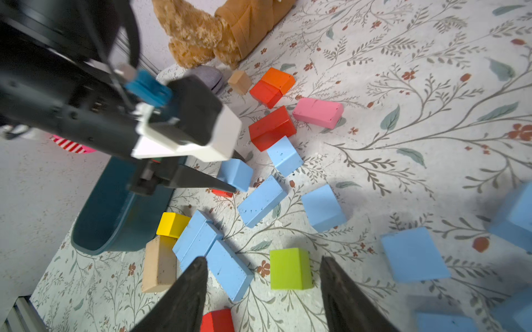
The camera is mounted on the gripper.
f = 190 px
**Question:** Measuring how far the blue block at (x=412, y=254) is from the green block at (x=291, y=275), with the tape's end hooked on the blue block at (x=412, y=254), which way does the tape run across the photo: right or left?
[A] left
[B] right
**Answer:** A

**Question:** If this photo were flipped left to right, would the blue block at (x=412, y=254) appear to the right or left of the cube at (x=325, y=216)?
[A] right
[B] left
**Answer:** B

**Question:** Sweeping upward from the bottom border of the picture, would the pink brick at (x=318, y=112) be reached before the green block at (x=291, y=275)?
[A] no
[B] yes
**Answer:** A

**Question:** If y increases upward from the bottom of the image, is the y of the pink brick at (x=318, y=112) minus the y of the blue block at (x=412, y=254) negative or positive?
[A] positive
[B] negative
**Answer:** A

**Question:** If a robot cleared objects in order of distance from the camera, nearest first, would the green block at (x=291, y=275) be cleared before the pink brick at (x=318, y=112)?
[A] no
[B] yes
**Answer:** B

